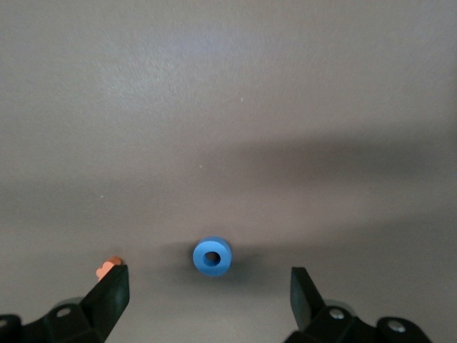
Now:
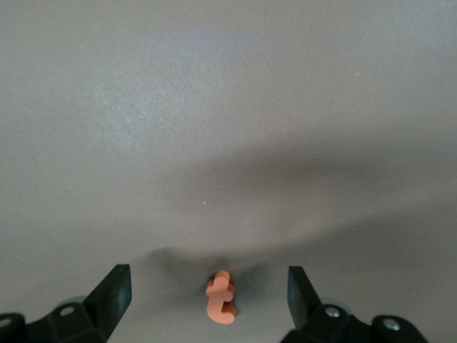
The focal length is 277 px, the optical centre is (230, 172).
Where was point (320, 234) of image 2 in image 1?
[199, 239]
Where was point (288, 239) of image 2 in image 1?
[171, 238]
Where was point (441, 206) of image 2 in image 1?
[309, 232]
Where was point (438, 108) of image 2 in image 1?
[315, 142]
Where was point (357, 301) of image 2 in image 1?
[228, 302]
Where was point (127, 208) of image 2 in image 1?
[37, 191]
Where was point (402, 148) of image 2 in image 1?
[278, 174]
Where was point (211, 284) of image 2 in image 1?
[101, 267]
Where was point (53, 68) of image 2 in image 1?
out of view
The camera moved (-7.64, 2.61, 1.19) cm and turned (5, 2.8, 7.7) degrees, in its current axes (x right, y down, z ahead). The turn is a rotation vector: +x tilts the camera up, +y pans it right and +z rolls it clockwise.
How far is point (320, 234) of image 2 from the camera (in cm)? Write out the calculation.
Match in image 1: (199, 239)
Lens distortion: small
Corrected for the turn = (199, 239) rotated by (-5, -2.8, -7.7) degrees = (195, 270)
Parallax in x = 195 - 320 = -125 px
Pixels from centre = 195 - 230 = -35 px
Depth = (focal length · move right - pixels from centre · move ahead) / parallax = (277 · (-7.64) - (-35) · 1.19) / (-125) = (-2116.28 - (-41.65)) / (-125) = -2074.63 / (-125) = 16.6 cm
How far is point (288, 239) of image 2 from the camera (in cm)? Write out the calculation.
Match in image 1: (171, 238)
Lens distortion: small
Corrected for the turn = (171, 238) rotated by (-5, -2.8, -7.7) degrees = (166, 274)
Parallax in x = 166 - 288 = -122 px
Pixels from centre = 166 - 230 = -64 px
Depth = (focal length · move right - pixels from centre · move ahead) / parallax = (277 · (-7.64) - (-64) · 1.19) / (-122) = (-2116.28 - (-76.16)) / (-122) = -2040.12 / (-122) = 16.7 cm
